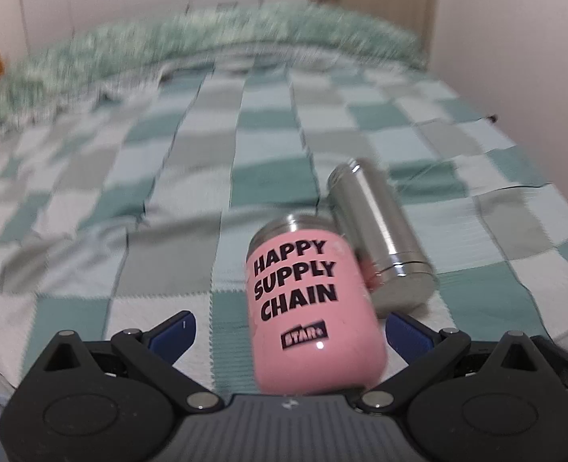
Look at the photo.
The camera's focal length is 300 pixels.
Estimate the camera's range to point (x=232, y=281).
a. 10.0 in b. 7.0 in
a
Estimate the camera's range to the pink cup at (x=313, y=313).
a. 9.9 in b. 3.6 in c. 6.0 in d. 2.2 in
c
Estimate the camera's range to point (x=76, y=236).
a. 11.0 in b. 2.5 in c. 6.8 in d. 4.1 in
a
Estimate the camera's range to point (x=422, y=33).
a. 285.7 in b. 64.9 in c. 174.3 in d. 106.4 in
b
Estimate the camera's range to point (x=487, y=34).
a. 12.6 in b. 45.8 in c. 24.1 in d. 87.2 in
b
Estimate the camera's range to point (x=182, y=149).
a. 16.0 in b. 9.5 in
a
